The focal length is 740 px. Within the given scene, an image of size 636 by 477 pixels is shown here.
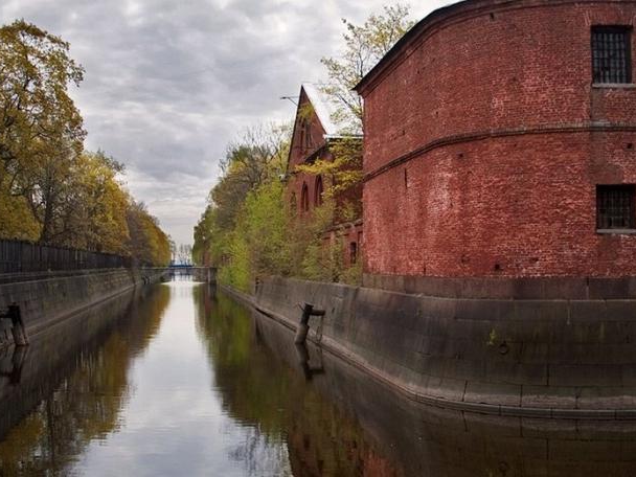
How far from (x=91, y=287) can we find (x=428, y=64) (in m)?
42.0

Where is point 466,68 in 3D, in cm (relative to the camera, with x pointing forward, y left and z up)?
(1757, -352, 405)

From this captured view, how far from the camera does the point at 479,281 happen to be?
16.8 m

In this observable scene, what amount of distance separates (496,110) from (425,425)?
23.9 feet

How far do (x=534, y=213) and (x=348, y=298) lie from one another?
32.9 ft

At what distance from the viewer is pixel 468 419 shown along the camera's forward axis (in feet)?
48.8

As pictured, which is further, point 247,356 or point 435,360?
point 247,356

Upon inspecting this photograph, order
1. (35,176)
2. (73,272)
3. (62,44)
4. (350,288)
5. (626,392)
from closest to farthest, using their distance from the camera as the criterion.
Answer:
(626,392), (350,288), (62,44), (35,176), (73,272)

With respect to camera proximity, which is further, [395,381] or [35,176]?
[35,176]

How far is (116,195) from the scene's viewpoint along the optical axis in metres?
67.9

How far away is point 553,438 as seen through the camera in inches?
529

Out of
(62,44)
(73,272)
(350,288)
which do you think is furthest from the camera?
(73,272)

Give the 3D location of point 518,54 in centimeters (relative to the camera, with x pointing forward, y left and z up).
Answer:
(1664, -451, 413)

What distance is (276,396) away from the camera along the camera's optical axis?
18.7 metres

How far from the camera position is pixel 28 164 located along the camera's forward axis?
3121 centimetres

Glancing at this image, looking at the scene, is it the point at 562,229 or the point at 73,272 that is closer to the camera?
the point at 562,229

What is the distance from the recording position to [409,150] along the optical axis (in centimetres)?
2088

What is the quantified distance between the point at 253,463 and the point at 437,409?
4862 millimetres

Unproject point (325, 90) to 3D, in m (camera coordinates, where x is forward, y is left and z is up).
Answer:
(36.01, -0.38, 7.25)

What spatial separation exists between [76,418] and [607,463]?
10613mm

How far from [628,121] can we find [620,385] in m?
5.67

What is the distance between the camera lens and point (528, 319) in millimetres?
15662

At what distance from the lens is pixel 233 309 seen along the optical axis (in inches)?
2108
